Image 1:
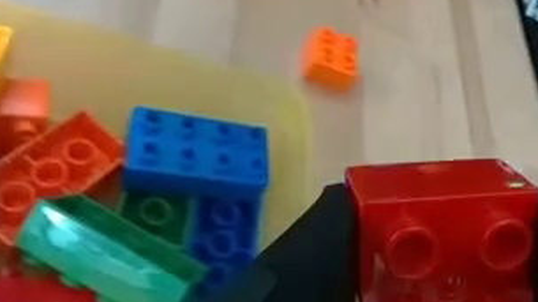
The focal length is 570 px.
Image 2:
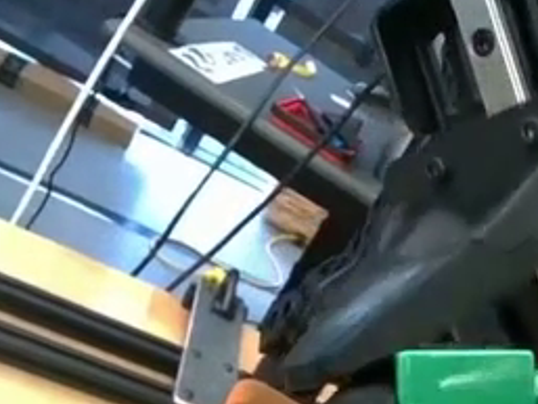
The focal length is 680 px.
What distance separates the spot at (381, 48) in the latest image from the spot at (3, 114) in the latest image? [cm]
293.3 cm

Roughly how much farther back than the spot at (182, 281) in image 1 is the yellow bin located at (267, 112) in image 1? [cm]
6.8 cm

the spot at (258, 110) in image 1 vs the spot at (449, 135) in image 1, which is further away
the spot at (449, 135) in image 1

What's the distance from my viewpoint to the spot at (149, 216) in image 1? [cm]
27.0 cm

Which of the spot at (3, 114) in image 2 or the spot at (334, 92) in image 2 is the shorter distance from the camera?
the spot at (334, 92) in image 2

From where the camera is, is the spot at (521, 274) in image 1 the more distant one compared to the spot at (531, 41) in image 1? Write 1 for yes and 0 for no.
0

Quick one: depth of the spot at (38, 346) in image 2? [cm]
52.0 cm

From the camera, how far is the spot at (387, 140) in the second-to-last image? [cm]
37.9 cm

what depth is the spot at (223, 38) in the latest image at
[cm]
103.2 cm

